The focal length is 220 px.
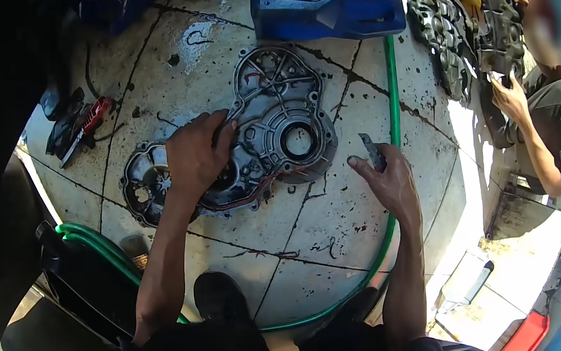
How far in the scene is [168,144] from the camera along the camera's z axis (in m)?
0.300

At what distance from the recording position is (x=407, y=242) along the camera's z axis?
0.954ft

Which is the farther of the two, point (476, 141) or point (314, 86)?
point (476, 141)

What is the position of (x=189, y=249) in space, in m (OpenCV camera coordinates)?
(-0.180, 0.145, 0.399)

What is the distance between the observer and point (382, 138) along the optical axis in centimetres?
43.4

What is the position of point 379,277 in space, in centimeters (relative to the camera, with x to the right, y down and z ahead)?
(24.9, 26.0, 48.5)

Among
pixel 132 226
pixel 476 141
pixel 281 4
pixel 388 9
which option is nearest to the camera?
pixel 281 4

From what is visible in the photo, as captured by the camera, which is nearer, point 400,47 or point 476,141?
point 400,47

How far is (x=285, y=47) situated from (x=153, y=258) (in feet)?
1.317

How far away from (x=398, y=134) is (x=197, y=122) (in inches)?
15.32

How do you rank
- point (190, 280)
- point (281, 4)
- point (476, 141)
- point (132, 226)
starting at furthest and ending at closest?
point (476, 141), point (190, 280), point (132, 226), point (281, 4)

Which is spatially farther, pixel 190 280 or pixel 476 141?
pixel 476 141

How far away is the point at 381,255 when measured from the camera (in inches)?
19.17

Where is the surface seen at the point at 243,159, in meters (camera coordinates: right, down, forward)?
(-0.061, -0.027, 0.365)

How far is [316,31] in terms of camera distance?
11.91 inches

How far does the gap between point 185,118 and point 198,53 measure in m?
0.121

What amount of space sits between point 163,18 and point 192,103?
0.642 feet

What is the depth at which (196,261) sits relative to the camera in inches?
16.08

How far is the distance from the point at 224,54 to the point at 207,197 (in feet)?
0.825

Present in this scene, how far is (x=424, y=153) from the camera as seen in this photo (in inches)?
18.24

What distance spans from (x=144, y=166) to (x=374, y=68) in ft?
1.583

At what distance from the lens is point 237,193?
1.212ft

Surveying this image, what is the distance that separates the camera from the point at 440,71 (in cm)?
39.9
